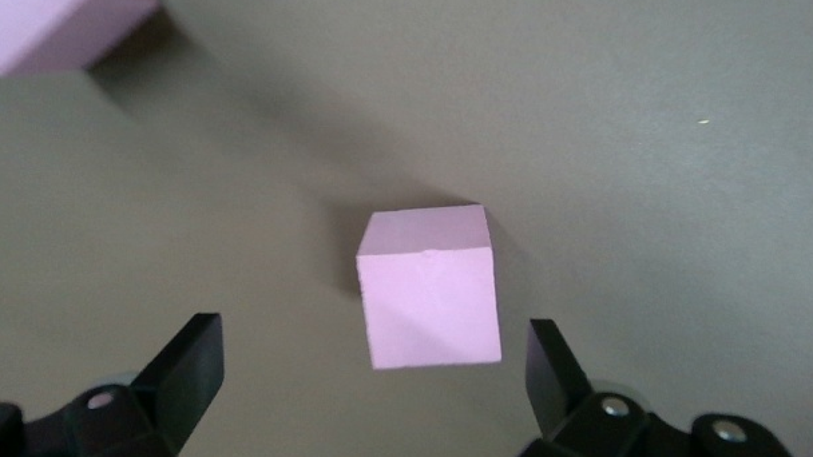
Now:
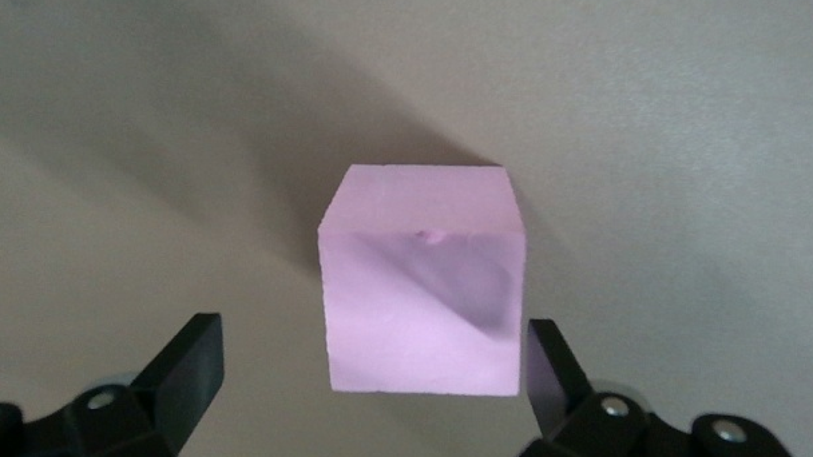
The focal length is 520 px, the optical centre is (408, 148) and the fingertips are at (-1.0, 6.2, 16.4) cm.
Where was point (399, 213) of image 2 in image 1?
[409, 242]
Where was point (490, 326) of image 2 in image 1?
[476, 313]
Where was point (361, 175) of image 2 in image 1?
[381, 219]
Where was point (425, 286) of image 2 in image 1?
[430, 289]
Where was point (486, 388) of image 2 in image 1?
[478, 358]
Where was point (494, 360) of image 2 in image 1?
[481, 337]
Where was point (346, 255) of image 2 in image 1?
[376, 273]
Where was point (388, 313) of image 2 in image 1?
[407, 310]
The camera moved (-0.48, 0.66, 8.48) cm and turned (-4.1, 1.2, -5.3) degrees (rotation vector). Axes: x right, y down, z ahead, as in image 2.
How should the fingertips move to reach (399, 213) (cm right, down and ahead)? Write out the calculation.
In image 1: (409, 242)
Lens distortion: small, but the parallax is too slight for a reliable depth
Estimated depth ≈ 15.8 cm
Right of the camera = (x − centre x) × depth ÷ focal length = (399 − 408) × 15.8 ÷ 520 = -0.3 cm
Down from the camera = (y − centre y) × depth ÷ focal length = (213 − 148) × 15.8 ÷ 520 = 2.0 cm
Offset = (right, down, depth) − fingertips = (-0.3, 2.0, 15.8) − (-1.0, 6.2, 16.4) = (0.7, -4.2, -0.6) cm
Would the fingertips close on that exact spot? no
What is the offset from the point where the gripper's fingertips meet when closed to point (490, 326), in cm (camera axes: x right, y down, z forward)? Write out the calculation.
In image 1: (476, 313)
Lens distortion: small
Without the rotation = (476, 313) rotated by (4.1, -1.2, 5.3) degrees = (450, 278)
Parallax in y = 278 − 326 = -48 px
Pixels from centre = 278 − 148 = 130 px
Depth = (focal length × move down − pixels from centre × move ahead) ÷ parallax = (520 × 0.66 − 130 × 8.48) ÷ (-48) = (343.2 − 1102.4) ÷ (-48) = -759.2 ÷ (-48) = 15.8 cm
Right of the camera = (x − centre x) × depth ÷ focal length = (490 − 408) × 15.8 ÷ 520 = 2.5 cm
Down from the camera = (y − centre y) × depth ÷ focal length = (326 − 148) × 15.8 ÷ 520 = 5.4 cm
Offset = (right, down, depth) − fingertips = (2.5, 5.4, 15.8) − (-1.0, 6.2, 16.4) = (3.5, -0.8, -0.6) cm
Would the fingertips close on that exact spot? maybe
